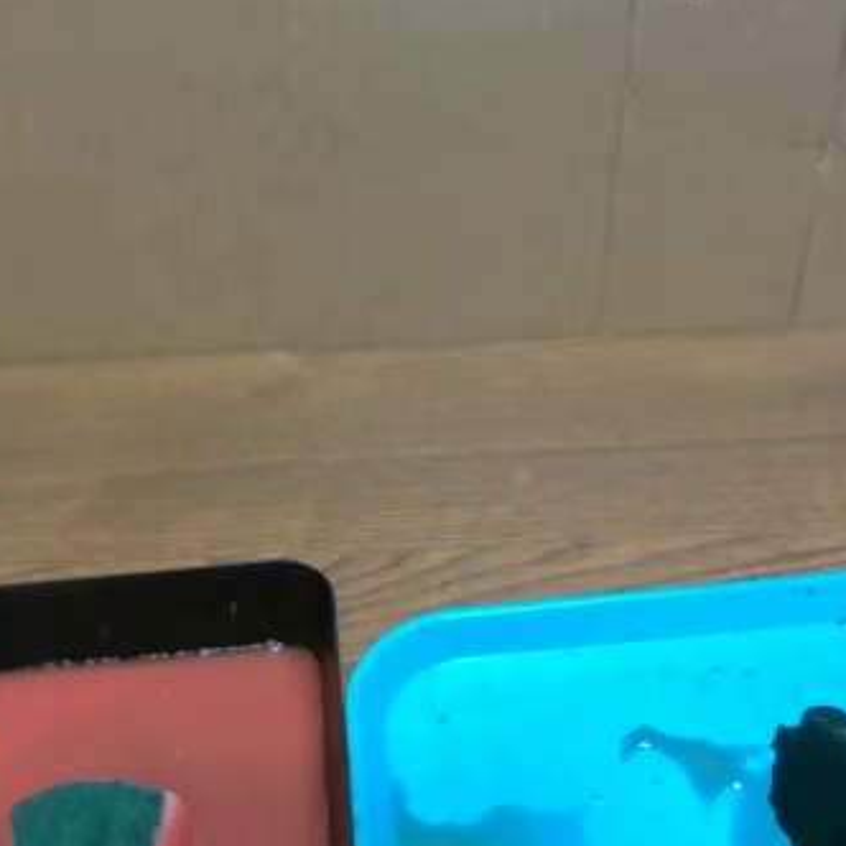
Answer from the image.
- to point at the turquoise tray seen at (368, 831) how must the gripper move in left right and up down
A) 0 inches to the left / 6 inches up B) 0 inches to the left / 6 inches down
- B
